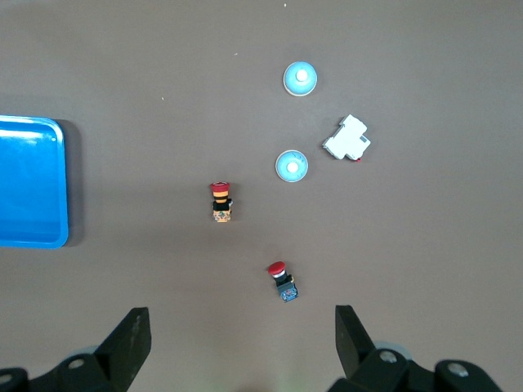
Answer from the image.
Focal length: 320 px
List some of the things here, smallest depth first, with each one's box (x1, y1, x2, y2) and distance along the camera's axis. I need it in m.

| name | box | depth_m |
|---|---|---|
| blue round lid | [284, 61, 317, 96] | 0.581 |
| white toy | [323, 115, 371, 161] | 0.598 |
| blue round lid | [275, 150, 308, 182] | 0.606 |
| toy figurine | [210, 182, 233, 223] | 0.628 |
| toy figurine | [268, 261, 298, 302] | 0.649 |
| blue plastic tray | [0, 115, 69, 249] | 0.654 |

